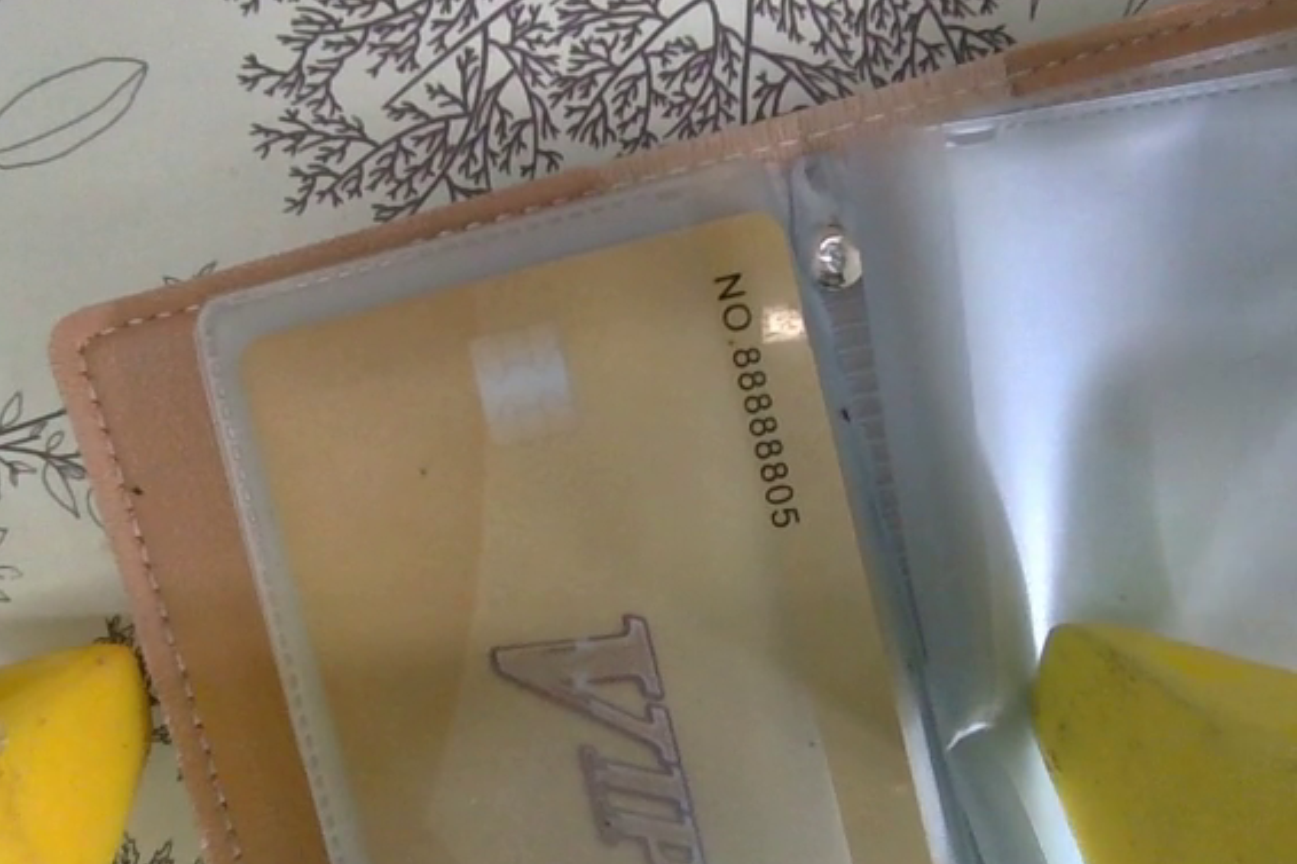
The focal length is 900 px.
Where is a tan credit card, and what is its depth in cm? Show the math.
Pixel: (567, 530)
Endpoints: (321, 666), (855, 554)
Apparent size = sqrt((855 - 321)^2 + (666 - 554)^2) = 546 px
Physical size: about 5.3 cm
Depth = focal length * physical size / apparent size = 900 * 5.3 / 546 = 8.7 cm
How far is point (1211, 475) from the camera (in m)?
0.09
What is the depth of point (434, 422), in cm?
8.6
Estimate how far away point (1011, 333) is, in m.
0.09
